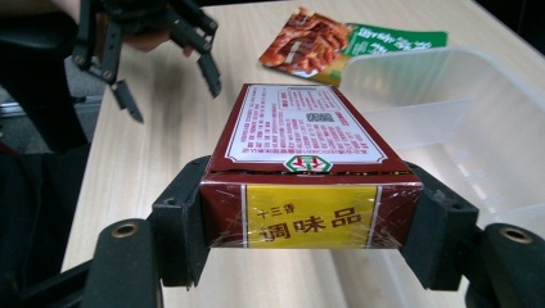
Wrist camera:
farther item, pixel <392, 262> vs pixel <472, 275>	pixel <392, 262>
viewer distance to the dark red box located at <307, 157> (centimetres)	8.3
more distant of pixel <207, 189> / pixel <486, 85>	pixel <486, 85>
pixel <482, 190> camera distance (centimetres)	25.9
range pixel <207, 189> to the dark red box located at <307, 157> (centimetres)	3.0
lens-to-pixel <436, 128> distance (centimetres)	27.8
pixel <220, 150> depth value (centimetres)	8.7
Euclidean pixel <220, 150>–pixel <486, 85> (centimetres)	26.7
